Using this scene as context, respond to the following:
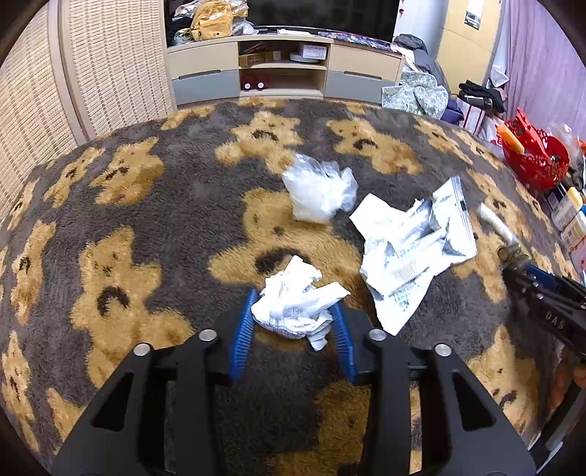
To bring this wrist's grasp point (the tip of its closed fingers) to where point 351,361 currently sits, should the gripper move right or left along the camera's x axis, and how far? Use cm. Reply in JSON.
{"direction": "right", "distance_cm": 2.0}

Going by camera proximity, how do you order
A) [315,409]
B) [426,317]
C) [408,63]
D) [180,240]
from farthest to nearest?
[408,63]
[180,240]
[426,317]
[315,409]

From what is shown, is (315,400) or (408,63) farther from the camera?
(408,63)

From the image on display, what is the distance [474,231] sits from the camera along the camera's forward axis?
0.577ft

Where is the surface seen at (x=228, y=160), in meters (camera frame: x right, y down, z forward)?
(-0.064, -0.074, 0.208)

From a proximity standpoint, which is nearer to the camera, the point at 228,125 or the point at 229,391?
the point at 229,391

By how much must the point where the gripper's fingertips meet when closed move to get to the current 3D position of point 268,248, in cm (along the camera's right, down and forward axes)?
(-1.7, -2.6, 2.1)

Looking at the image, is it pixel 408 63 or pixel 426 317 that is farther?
pixel 408 63

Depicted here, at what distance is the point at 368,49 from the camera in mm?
924

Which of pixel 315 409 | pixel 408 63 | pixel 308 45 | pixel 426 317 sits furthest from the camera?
pixel 408 63

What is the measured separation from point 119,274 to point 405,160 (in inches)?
12.03

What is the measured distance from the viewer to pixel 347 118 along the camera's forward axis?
0.934 ft

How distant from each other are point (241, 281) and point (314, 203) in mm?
69

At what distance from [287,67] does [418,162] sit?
1235 mm

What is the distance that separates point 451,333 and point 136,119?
880mm

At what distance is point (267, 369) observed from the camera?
0.348 ft

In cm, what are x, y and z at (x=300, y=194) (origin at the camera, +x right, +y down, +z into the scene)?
(0.4, -2.6, 14.0)

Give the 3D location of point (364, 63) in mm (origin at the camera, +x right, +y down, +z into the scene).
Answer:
(423, -1022, 1003)

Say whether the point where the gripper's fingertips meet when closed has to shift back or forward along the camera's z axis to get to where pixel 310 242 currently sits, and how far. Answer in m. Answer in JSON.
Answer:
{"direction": "forward", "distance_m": 0.026}

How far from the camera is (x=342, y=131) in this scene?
257mm

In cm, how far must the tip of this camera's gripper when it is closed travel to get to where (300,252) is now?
3.2

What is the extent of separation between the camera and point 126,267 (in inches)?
5.21

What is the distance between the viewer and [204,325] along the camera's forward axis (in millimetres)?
117

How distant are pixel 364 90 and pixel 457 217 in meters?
1.383

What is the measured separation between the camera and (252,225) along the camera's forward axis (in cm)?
16.2

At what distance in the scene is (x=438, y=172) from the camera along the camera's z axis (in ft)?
0.748

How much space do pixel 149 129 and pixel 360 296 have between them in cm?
34.3
